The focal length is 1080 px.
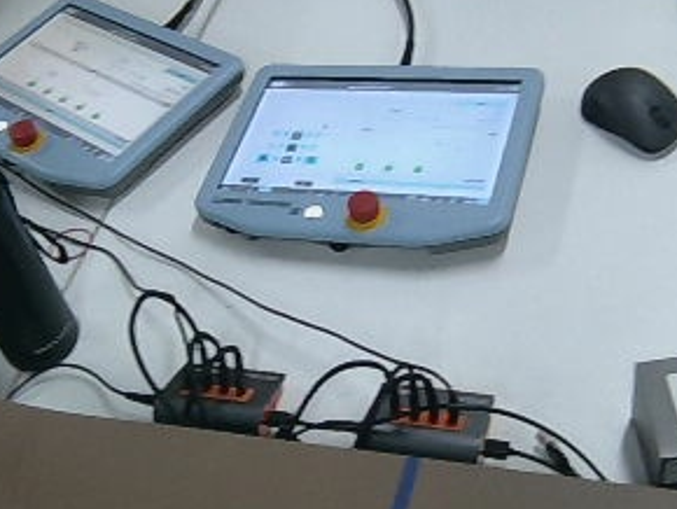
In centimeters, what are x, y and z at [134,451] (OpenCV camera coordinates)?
(-13.0, 12.6, 68.3)

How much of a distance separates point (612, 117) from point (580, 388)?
0.882 feet

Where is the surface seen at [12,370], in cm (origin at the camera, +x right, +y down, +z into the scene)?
(-25.8, 9.2, 84.9)

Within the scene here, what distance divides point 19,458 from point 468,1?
638 mm

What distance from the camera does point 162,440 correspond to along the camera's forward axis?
689 millimetres

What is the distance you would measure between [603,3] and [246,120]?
0.369m

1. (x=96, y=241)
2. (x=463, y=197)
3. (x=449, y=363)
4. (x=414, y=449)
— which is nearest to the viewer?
(x=414, y=449)

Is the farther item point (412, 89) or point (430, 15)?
point (430, 15)

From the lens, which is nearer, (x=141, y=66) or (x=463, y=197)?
(x=463, y=197)

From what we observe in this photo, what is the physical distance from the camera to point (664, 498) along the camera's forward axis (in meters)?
0.619

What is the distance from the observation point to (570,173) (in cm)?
90.4

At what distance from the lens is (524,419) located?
740 millimetres

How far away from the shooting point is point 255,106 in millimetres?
983

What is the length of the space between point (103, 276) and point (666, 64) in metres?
0.536

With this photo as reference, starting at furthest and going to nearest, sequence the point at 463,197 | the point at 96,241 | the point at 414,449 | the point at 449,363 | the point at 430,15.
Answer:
the point at 430,15, the point at 96,241, the point at 463,197, the point at 449,363, the point at 414,449

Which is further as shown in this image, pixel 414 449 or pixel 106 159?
pixel 106 159

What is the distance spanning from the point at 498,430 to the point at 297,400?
0.485 ft

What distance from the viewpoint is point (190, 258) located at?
886 mm

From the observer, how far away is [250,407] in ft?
2.404

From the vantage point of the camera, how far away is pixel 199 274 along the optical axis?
87.9 cm

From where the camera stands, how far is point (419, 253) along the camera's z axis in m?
0.871

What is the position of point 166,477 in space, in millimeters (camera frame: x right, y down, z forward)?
(-107, 139, 665)

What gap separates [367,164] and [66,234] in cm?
27.1
